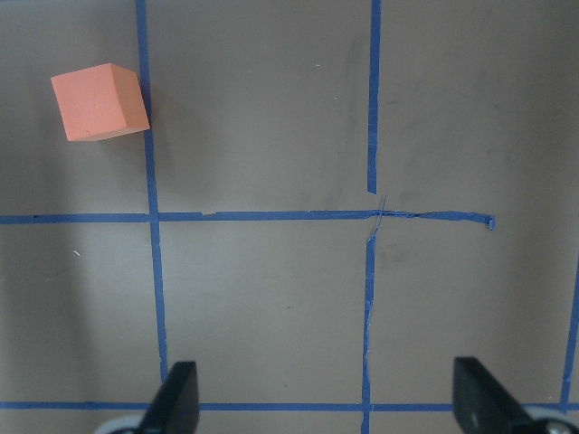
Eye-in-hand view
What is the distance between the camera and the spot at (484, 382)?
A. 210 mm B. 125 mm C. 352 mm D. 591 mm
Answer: B
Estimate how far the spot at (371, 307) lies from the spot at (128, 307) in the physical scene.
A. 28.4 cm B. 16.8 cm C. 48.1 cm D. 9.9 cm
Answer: A
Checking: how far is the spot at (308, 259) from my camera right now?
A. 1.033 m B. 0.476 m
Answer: B
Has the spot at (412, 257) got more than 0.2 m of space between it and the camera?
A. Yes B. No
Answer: A
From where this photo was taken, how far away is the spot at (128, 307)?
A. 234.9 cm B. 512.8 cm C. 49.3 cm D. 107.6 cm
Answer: C
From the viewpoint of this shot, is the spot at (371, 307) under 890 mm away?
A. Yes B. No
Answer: A
